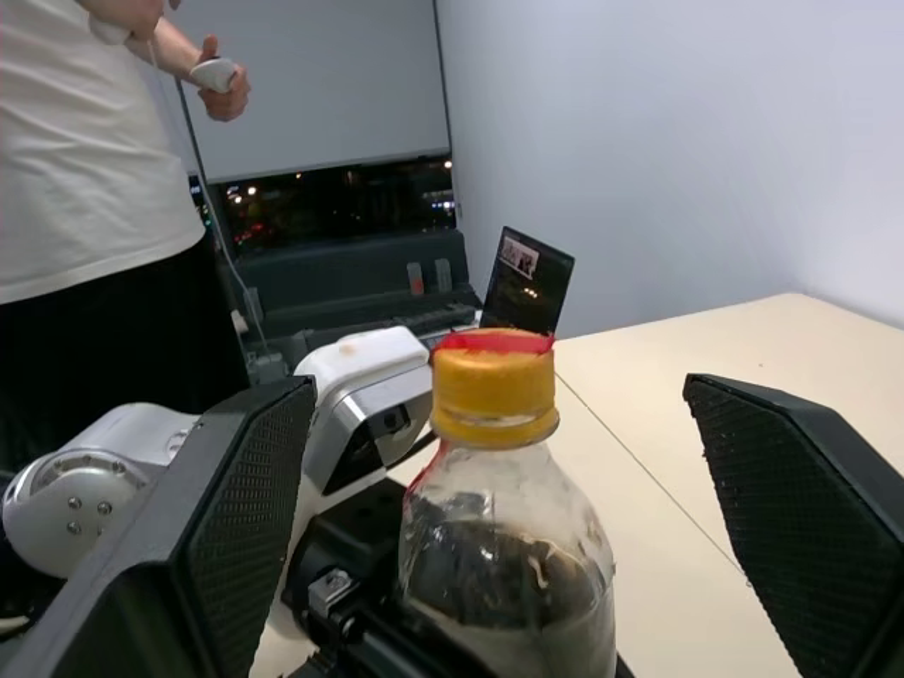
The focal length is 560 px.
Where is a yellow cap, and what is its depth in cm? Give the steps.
Pixel: (490, 389)
Edge pixels: (432, 388), (554, 388)
Apparent span = 554 - 432 = 122 px
Physical span: about 2.4 cm
Depth = focal length * physical span / apparent span = 560 * 2.4 / 122 = 11.0 cm
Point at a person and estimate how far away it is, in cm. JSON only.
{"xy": [85, 141], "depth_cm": 70.4}
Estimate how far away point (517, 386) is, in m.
0.105
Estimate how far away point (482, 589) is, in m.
0.117
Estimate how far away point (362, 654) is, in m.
0.139
